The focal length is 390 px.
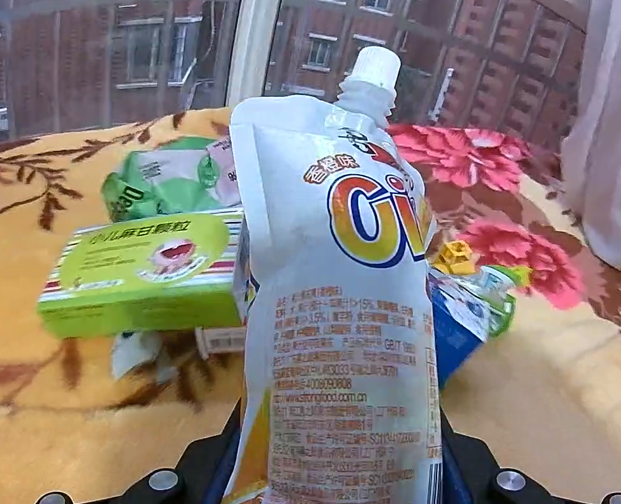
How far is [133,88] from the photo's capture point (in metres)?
0.65

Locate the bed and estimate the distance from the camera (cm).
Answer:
(18, 446), 15.1 cm

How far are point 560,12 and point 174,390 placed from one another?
91.1 centimetres

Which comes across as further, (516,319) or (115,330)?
(516,319)

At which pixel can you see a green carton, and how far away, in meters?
[145,281], 0.220 meters

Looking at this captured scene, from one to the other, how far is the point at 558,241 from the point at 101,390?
0.61 meters

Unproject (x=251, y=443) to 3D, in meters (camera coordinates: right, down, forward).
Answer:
(-0.013, 0.040, 0.075)

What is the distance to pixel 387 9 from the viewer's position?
26.08 inches

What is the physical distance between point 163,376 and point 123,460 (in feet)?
0.23

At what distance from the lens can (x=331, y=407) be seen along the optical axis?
0.07 metres

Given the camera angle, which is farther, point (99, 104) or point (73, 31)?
point (99, 104)

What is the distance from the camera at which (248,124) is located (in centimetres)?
10.8

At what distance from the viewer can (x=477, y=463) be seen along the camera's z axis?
74mm

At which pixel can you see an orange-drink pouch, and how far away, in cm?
(337,344), 7.7 cm

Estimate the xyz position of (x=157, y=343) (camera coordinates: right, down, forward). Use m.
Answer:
(-0.100, 0.056, 0.236)

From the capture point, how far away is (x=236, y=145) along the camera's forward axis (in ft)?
0.35

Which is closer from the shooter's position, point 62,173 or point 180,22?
point 62,173

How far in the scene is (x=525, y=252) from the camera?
45.9cm

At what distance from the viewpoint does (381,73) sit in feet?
0.41

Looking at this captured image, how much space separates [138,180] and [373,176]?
24.4 centimetres
